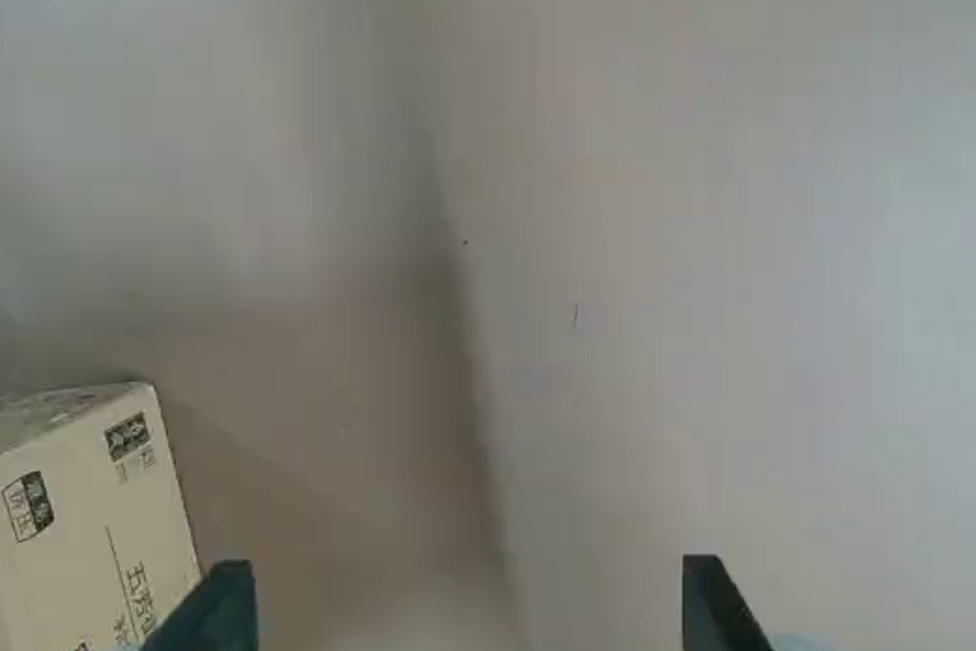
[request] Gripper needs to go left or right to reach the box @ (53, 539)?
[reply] left
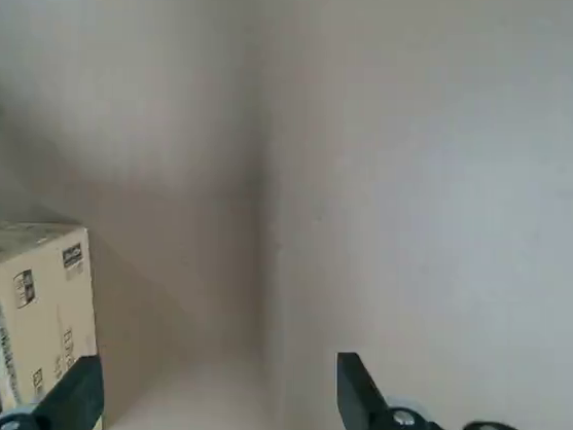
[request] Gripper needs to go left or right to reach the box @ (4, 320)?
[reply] left
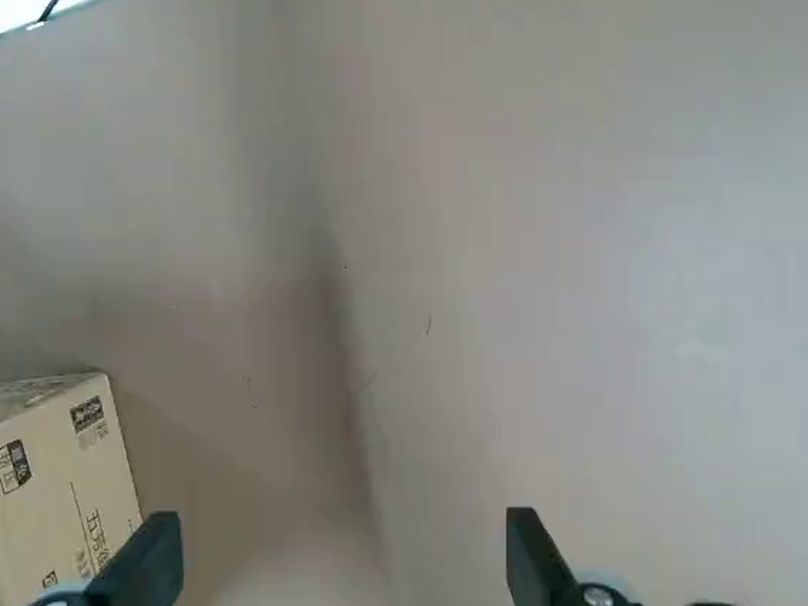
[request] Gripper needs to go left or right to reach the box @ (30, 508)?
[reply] left
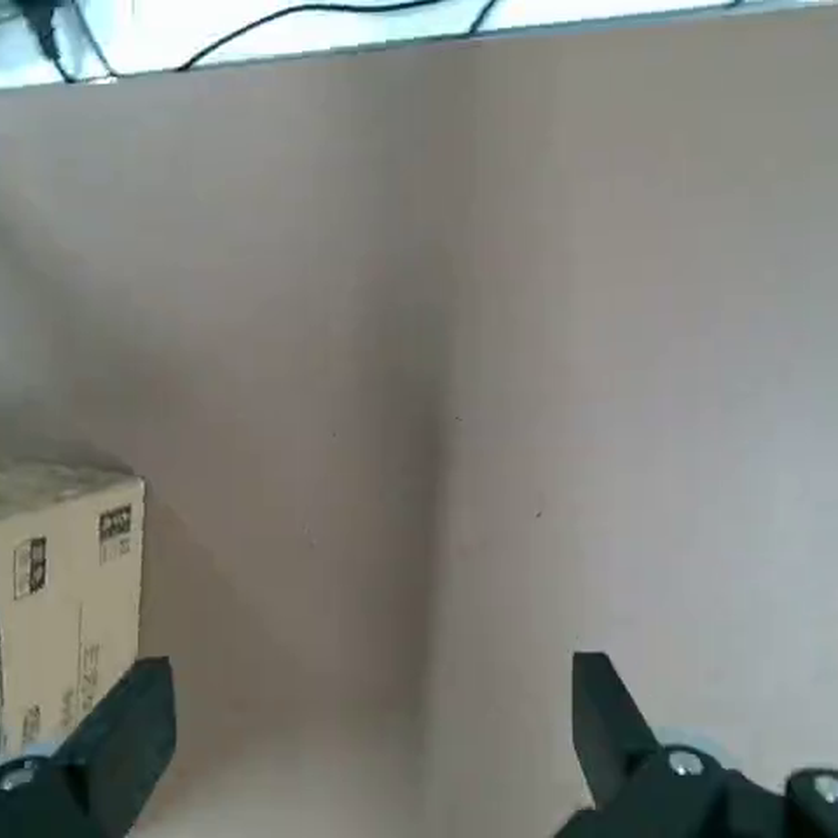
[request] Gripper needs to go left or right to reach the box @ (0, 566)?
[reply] left
